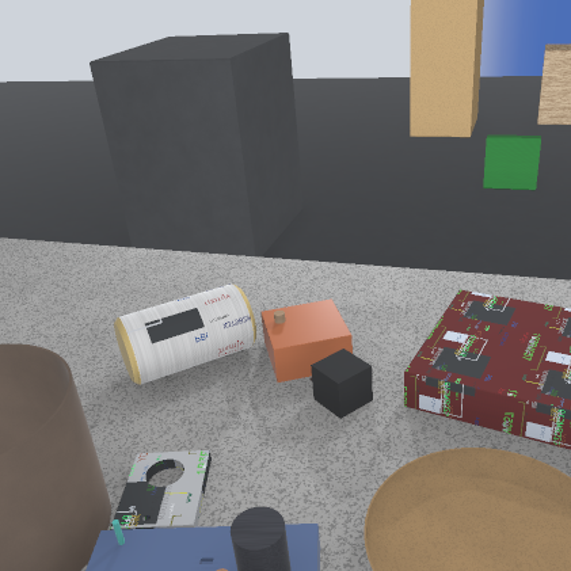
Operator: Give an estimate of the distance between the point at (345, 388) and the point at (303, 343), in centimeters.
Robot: About 7.0 centimeters.
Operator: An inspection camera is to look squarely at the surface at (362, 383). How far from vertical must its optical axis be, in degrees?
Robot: About 90 deg.
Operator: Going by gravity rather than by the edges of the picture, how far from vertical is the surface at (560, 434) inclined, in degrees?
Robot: About 0 deg.
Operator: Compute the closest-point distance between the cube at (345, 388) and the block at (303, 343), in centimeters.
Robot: About 1.9 centimeters.
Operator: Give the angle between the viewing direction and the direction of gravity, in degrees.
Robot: About 62 deg.
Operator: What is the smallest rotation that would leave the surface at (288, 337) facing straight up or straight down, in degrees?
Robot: About 0 deg.
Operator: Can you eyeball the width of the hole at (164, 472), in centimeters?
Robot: About 2.9 centimeters.
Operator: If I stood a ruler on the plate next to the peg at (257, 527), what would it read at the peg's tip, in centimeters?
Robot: About 4.0 centimeters.
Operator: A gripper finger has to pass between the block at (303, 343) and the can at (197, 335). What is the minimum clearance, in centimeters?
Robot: About 0.8 centimeters.
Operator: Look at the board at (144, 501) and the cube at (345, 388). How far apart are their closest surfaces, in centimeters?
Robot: About 10.8 centimeters.
